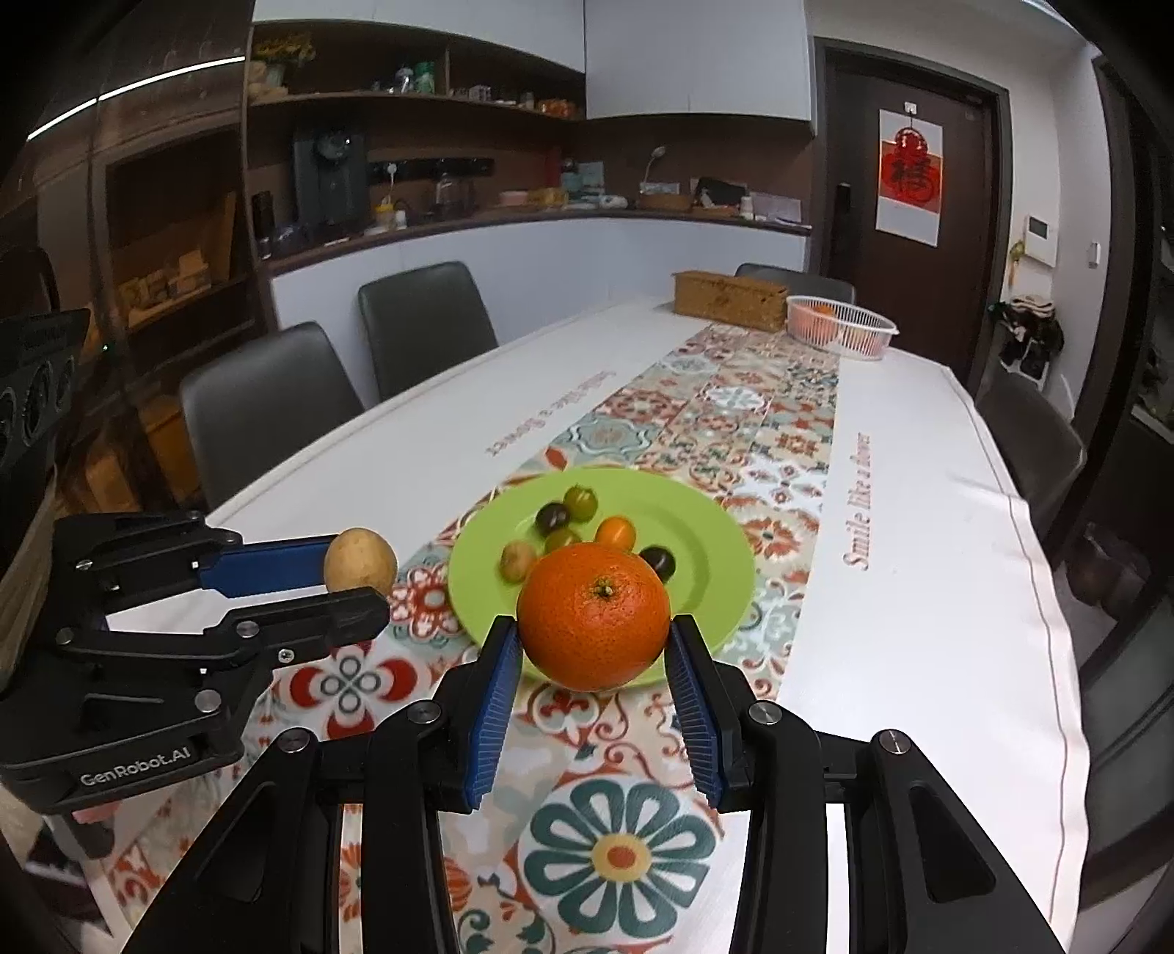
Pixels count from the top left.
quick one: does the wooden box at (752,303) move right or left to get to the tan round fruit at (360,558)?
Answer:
left
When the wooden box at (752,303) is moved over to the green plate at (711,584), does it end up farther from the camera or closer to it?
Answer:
closer
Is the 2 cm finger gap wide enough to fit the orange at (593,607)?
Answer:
No
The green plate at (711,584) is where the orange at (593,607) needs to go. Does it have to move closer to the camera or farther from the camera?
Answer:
farther
